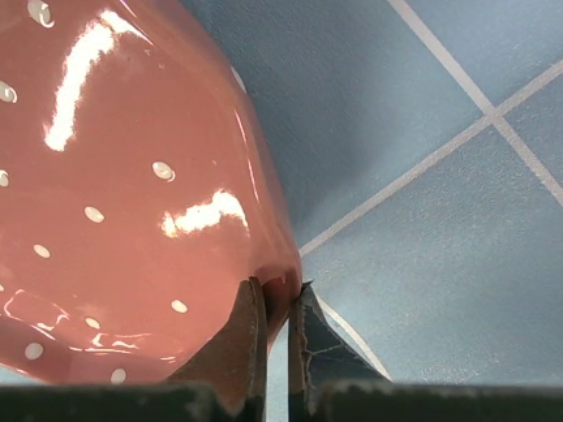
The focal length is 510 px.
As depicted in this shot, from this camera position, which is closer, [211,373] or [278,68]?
[211,373]

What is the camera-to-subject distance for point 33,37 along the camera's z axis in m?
0.128

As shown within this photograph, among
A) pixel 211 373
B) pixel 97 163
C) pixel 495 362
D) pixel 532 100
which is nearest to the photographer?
pixel 211 373

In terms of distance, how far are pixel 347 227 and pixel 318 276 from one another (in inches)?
0.92

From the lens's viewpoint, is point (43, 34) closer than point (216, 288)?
Yes

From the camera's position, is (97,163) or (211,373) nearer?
(211,373)

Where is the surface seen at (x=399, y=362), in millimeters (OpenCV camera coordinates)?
(43, 55, 183)

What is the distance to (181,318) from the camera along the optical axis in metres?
0.179

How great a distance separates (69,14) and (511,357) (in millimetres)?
167

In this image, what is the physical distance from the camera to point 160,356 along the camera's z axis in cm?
19.5

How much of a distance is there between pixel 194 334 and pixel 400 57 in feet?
0.379

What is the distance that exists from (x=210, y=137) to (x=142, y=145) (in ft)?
0.067

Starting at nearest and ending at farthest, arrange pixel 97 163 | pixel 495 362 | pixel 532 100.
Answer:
pixel 532 100, pixel 97 163, pixel 495 362

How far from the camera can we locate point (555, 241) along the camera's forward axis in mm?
144

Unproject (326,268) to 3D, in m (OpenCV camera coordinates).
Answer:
(0.015, 0.020, 0.171)

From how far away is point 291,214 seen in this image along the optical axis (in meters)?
0.163

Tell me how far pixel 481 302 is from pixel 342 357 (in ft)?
0.296

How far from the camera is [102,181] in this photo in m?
0.150

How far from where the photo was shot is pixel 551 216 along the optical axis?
0.140m

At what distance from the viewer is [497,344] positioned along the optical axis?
0.167m

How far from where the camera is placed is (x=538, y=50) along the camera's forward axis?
120 millimetres

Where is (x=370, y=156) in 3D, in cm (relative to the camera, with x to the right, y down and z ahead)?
(2.5, -1.5, 14.6)

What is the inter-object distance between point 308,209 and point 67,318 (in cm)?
10.7
